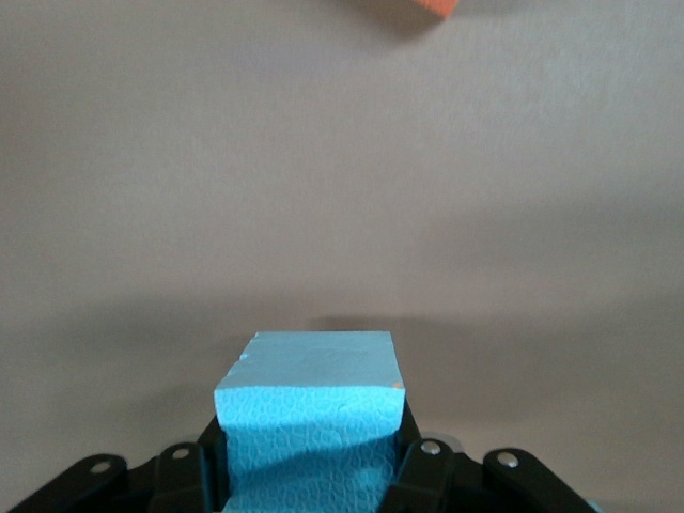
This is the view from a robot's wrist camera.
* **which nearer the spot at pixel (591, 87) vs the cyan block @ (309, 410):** the cyan block @ (309, 410)
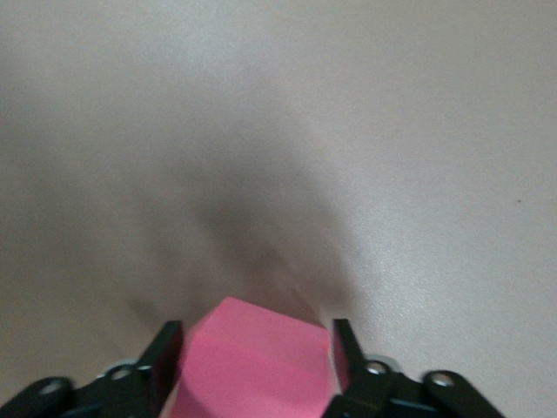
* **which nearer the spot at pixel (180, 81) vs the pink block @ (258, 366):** the pink block @ (258, 366)
